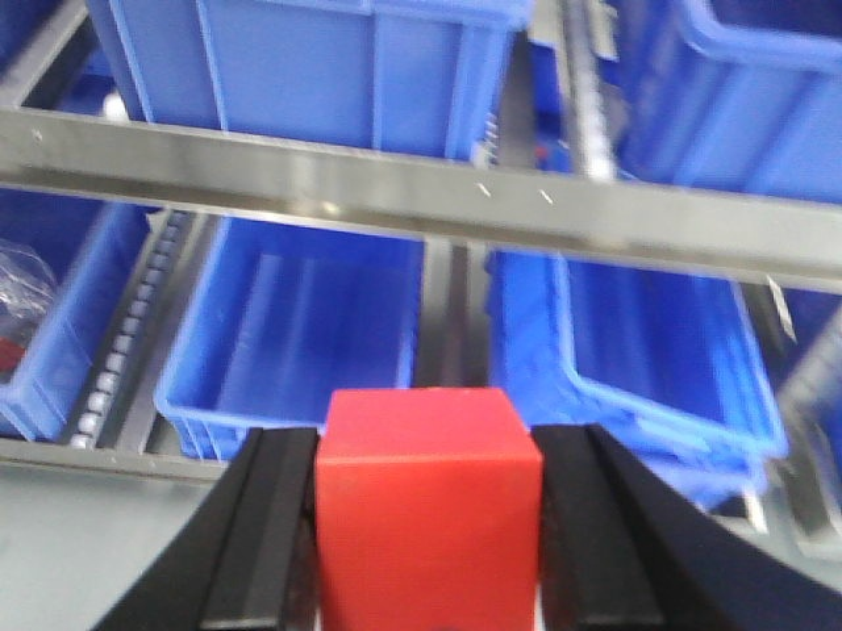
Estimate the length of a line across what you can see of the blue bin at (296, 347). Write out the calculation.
Physical span ~ 32.9 cm
Opposite edges: (179, 333), (412, 361)
Span in pixels = sqrt((412 - 179)**2 + (361 - 333)**2) = 235 px
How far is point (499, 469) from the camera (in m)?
0.096
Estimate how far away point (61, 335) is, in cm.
95.2
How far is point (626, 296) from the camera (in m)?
1.161
